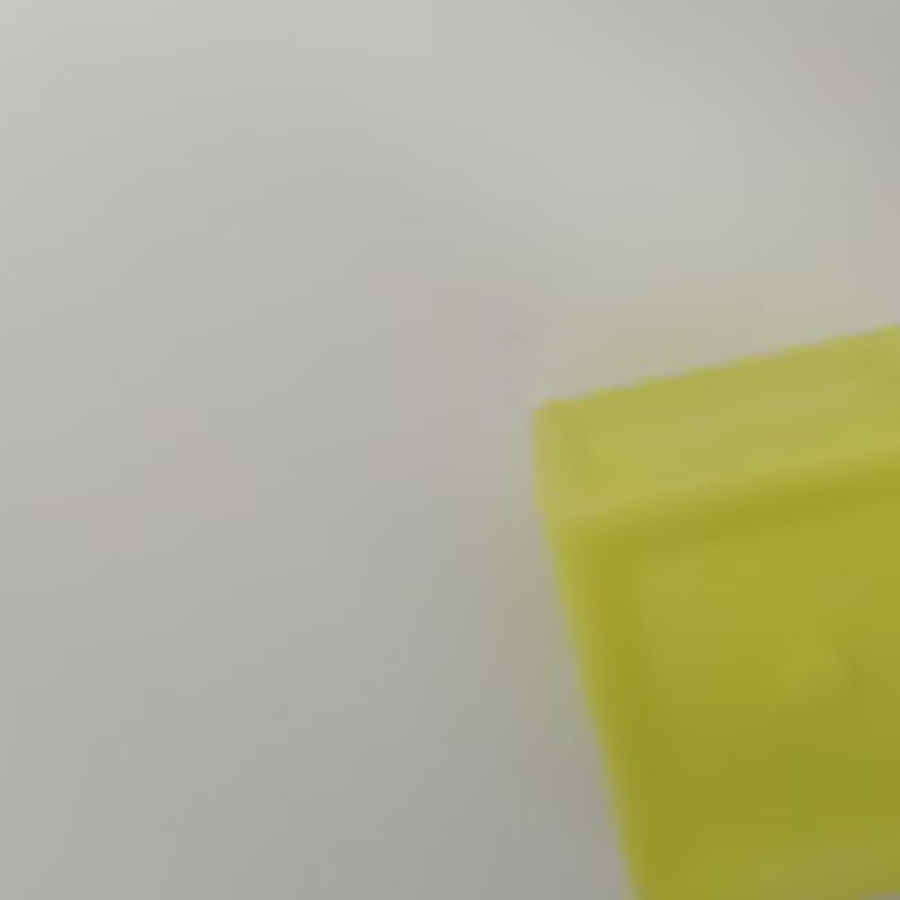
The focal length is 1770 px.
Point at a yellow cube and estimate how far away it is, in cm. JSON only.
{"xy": [803, 551], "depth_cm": 20.2}
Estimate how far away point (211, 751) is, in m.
0.260
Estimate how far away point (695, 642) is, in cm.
20.5
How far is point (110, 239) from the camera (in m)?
0.240
